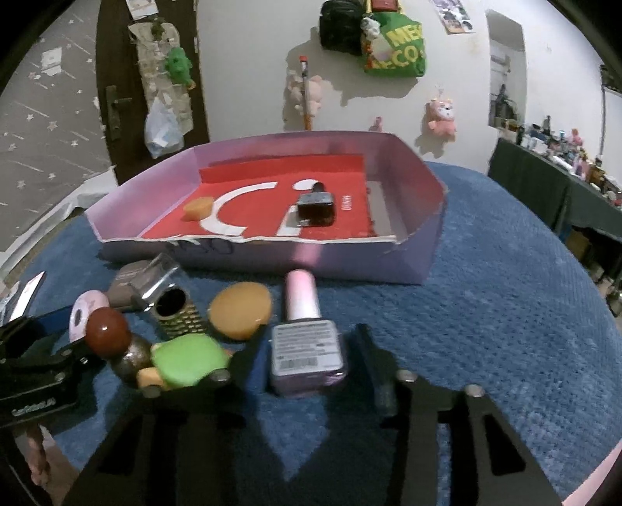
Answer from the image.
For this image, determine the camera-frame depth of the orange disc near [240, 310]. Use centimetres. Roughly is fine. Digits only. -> 13
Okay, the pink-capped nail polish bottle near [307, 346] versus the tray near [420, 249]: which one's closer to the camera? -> pink-capped nail polish bottle
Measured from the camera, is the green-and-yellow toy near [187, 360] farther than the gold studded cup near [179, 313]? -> No
